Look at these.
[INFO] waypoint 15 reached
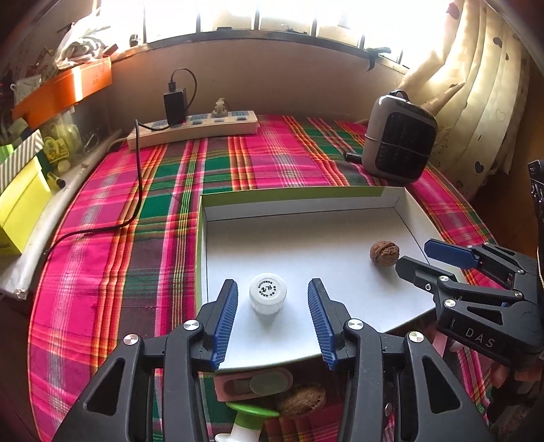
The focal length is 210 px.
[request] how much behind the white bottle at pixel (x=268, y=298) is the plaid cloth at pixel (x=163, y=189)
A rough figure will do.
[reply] Around 10cm.
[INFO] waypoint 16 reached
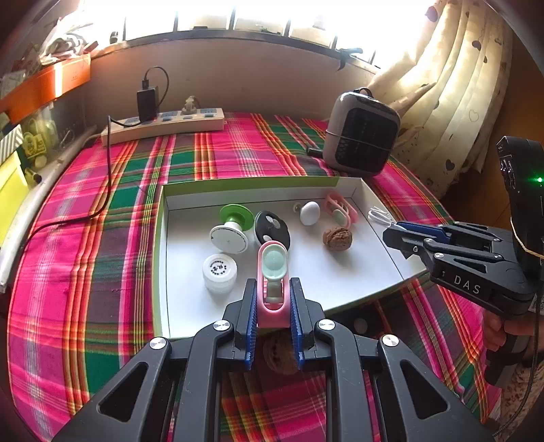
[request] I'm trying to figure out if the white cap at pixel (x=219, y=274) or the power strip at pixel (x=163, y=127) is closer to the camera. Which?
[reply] The white cap.
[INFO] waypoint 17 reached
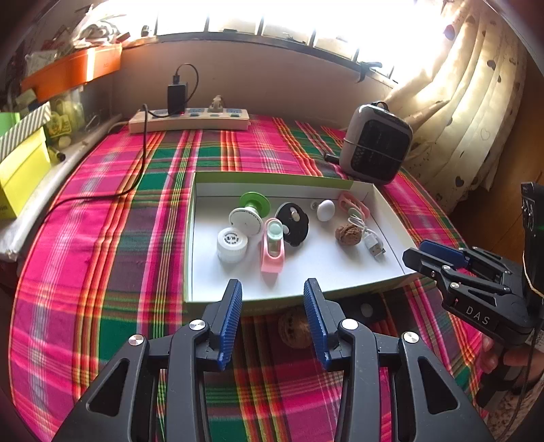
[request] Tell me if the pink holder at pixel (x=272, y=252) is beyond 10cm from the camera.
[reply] Yes.
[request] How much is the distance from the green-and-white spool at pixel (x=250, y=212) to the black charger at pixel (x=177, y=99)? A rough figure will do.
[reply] Around 32cm.
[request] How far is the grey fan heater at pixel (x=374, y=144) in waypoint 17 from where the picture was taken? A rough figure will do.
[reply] Around 29cm.
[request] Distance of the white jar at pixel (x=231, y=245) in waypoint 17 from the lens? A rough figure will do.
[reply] Around 17cm.
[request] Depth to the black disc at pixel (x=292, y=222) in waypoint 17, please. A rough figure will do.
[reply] Around 21cm.
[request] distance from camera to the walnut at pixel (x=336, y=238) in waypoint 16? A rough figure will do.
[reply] Around 19cm.
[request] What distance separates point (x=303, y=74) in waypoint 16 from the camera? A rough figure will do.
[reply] Around 43cm.
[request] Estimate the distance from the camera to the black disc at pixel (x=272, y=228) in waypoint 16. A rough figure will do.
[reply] Around 19cm.
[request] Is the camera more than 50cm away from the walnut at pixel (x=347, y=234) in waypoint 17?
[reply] No.
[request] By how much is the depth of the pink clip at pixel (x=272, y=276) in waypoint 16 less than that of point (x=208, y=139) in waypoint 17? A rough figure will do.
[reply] 22cm.
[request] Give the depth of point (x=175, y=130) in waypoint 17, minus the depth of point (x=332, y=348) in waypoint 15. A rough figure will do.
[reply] 28cm.
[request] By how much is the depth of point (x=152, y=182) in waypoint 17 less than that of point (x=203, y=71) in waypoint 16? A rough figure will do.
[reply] 14cm.
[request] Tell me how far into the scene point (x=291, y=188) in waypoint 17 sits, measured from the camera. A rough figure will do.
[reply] Around 25cm.
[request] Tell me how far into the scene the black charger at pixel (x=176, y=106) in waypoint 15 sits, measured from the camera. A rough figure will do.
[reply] Around 30cm.
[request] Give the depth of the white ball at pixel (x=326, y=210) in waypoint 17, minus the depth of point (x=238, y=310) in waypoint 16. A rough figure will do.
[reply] 14cm.
